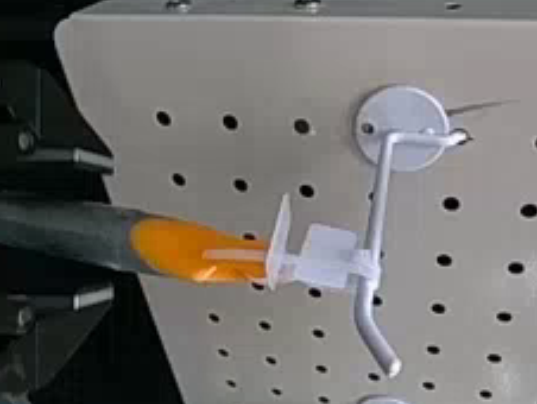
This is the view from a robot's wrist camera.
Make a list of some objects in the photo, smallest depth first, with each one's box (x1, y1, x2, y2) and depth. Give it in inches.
- white plastic clip: [266, 195, 380, 290], 5.0 in
- white pegboard hook: [354, 86, 470, 378], 7.2 in

